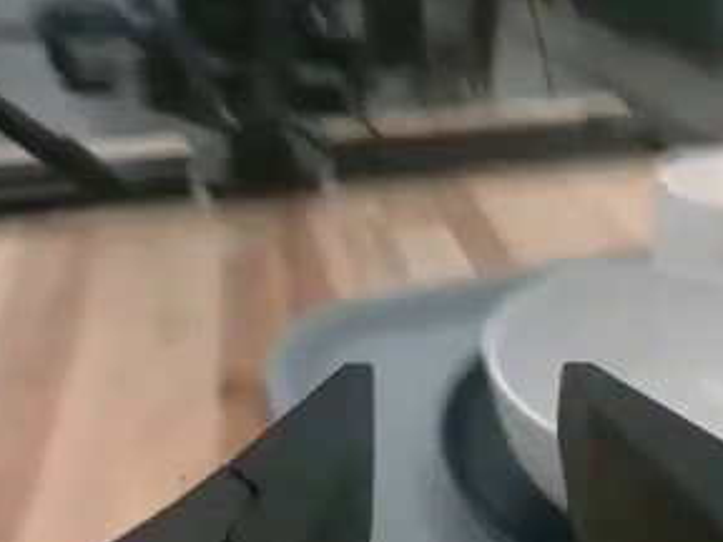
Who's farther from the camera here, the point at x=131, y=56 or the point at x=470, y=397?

the point at x=131, y=56

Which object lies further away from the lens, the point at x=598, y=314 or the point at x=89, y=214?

the point at x=89, y=214

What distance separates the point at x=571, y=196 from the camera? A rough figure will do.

approx. 686 millimetres

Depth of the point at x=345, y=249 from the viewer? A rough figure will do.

approx. 616 millimetres

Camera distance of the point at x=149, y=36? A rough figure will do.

approx. 483 millimetres

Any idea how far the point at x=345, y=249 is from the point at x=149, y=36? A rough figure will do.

approx. 213 millimetres

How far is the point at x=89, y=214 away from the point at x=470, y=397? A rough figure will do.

approx. 427 millimetres

